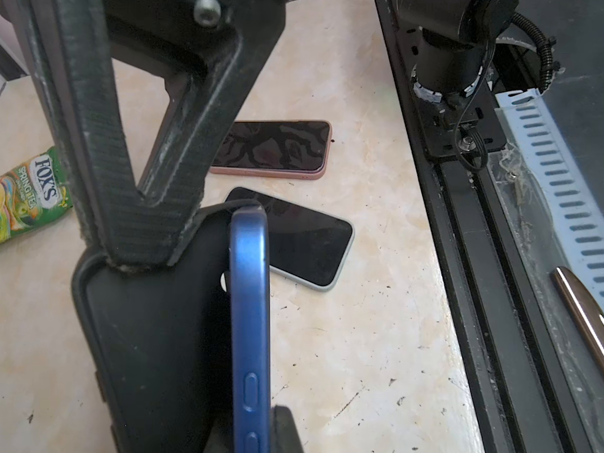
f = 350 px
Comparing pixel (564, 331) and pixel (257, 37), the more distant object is pixel (564, 331).
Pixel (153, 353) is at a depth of 87 mm.
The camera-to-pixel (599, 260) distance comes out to 319 mm.
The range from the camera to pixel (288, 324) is 328 mm.
